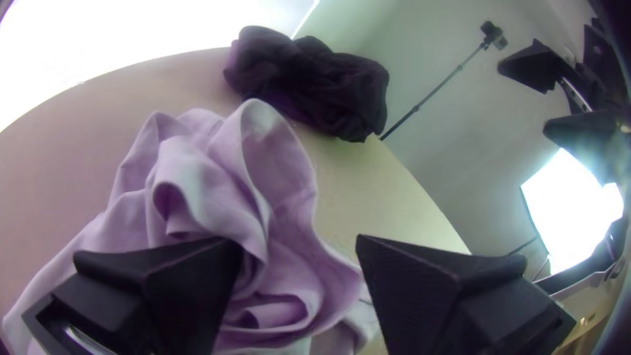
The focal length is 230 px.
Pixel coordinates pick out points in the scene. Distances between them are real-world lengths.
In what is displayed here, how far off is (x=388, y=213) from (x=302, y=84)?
23.6 centimetres

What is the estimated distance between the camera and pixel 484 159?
1288 mm

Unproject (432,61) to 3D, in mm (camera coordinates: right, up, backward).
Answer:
(918, 836, -1210)

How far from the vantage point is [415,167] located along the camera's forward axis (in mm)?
1656

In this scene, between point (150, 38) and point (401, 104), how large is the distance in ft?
5.27

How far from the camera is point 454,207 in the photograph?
1.61 meters

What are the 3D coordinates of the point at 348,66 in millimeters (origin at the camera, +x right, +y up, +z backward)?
(82, 194, -338)

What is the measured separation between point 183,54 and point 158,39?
0.367 feet

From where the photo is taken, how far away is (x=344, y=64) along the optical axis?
337 millimetres

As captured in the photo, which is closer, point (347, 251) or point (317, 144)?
point (347, 251)

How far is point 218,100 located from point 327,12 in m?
0.75

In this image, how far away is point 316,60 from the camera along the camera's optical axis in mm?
317

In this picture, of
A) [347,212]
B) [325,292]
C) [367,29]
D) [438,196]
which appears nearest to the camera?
[325,292]

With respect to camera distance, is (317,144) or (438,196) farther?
(438,196)

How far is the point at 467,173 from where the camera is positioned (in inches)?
55.95

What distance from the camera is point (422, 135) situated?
1498 millimetres

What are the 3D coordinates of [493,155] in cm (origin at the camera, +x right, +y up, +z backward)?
(145.7, 20.1, -123.3)

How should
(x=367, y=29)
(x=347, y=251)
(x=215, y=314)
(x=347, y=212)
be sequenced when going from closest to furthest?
(x=215, y=314) < (x=347, y=251) < (x=347, y=212) < (x=367, y=29)

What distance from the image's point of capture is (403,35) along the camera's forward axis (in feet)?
3.99

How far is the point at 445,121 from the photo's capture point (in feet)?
4.42

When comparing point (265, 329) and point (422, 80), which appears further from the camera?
point (422, 80)

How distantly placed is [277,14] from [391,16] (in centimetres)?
116.9

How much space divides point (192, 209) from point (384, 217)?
0.29m
